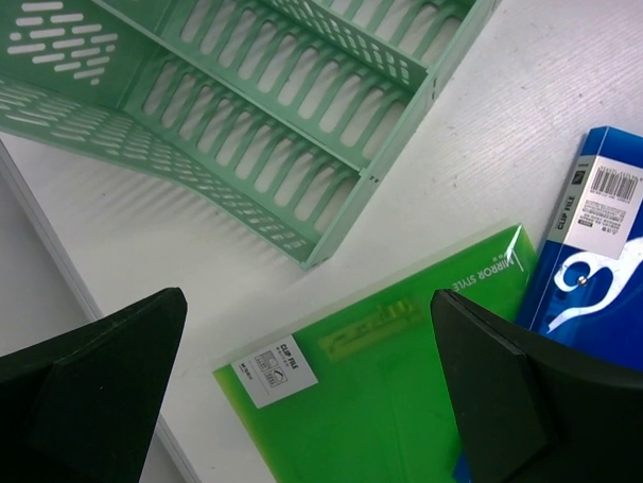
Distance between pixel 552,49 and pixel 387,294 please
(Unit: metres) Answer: ~0.238 metres
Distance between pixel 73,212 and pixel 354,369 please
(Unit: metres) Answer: ~0.338 metres
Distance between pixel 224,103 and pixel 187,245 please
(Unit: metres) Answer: ~0.143 metres
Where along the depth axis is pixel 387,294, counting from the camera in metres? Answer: ~0.363 metres
